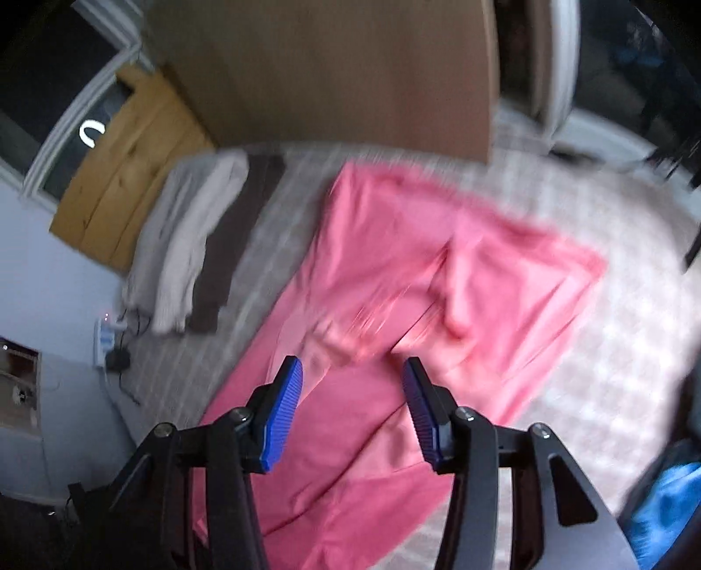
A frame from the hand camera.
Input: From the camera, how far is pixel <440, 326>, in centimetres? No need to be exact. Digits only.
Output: 20
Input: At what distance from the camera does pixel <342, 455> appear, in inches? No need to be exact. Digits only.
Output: 8
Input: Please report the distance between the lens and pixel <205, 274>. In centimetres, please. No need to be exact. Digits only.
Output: 31
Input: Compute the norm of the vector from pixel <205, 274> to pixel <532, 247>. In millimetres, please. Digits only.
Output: 366
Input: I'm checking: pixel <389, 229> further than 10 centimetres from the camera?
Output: Yes.
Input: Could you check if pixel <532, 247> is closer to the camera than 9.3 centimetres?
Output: No.
